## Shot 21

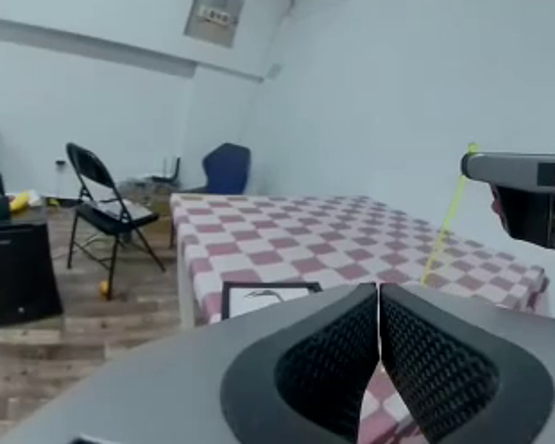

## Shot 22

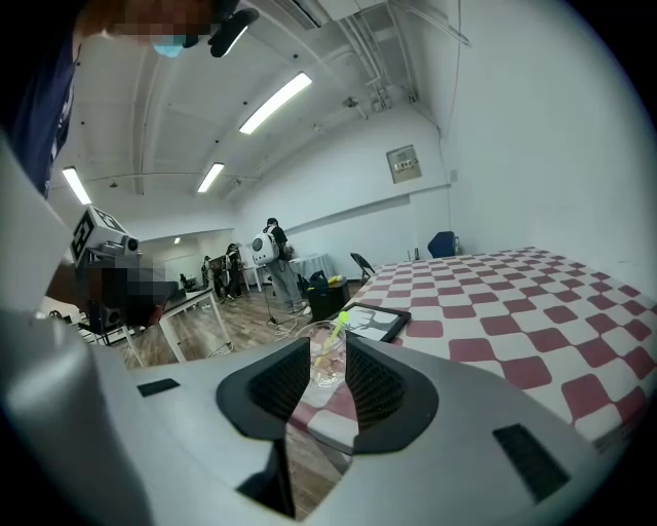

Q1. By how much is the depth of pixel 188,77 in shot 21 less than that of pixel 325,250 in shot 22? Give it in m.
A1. 0.95m

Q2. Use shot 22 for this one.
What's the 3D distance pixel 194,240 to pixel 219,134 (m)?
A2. approximately 5.84m

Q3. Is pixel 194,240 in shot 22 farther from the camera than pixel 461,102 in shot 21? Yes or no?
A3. yes

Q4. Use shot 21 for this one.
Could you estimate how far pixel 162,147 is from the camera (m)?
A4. approximately 2.61m

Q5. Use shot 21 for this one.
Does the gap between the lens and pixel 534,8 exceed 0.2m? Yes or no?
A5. yes

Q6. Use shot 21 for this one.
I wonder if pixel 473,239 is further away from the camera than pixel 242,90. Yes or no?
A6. no

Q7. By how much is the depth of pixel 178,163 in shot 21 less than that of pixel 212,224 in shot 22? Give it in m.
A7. 1.38m

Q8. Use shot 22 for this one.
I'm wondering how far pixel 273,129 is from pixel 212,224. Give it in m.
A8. approximately 3.28m

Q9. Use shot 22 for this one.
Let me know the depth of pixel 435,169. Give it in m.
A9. approximately 1.90m

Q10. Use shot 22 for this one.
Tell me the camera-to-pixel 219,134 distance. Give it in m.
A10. approximately 2.00m

